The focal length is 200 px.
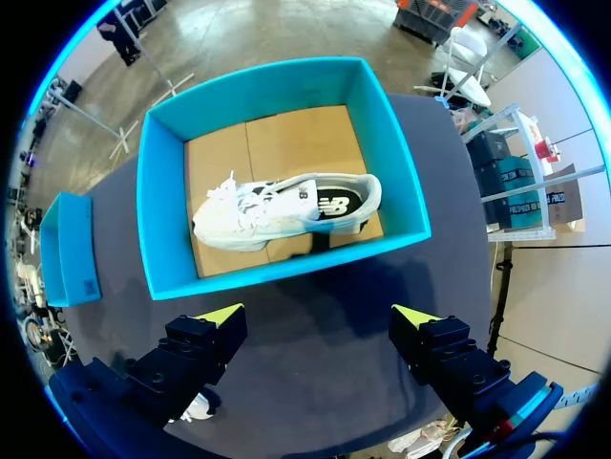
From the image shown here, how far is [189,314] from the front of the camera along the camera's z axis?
0.323m

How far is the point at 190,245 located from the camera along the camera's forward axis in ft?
1.052

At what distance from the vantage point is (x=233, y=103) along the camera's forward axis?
10.79 inches

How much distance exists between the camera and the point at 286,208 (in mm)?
242

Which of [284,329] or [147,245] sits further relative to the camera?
[284,329]

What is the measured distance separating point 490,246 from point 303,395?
1828 mm

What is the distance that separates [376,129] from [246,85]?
0.725ft

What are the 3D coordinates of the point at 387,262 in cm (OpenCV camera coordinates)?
(12.9, 5.1, 36.2)

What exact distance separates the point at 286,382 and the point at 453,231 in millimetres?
487

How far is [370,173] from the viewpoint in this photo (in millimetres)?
346

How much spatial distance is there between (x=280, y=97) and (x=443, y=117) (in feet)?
1.390

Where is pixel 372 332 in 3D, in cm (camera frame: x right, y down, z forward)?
(10.6, 19.1, 35.4)

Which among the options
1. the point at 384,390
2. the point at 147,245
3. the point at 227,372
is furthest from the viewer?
the point at 384,390

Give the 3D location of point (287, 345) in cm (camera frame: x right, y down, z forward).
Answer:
(-5.9, 20.9, 33.8)

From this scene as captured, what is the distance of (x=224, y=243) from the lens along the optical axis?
0.914ft

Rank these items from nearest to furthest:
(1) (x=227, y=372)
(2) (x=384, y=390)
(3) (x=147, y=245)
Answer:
(3) (x=147, y=245), (1) (x=227, y=372), (2) (x=384, y=390)

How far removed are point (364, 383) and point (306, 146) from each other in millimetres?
508

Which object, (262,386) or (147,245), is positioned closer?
(147,245)

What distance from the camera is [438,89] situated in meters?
1.035

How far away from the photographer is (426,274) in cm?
36.9

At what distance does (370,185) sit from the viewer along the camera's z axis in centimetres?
24.3

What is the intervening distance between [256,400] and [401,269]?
43.1 cm
